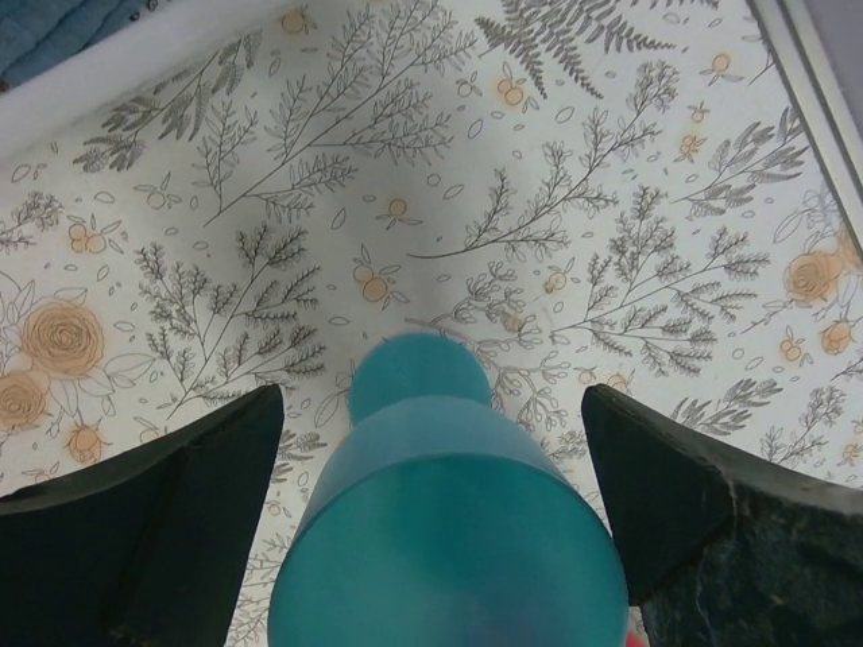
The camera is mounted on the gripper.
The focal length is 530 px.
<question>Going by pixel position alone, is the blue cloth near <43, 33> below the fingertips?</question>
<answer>No.</answer>
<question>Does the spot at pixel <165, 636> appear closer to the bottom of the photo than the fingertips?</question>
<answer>Yes.</answer>
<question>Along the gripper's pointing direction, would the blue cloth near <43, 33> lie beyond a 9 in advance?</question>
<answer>no</answer>
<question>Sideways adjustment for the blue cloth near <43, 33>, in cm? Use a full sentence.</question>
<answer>With respect to the gripper tips, the lateral displacement of the blue cloth near <43, 33> is 16.3 cm to the left.</answer>
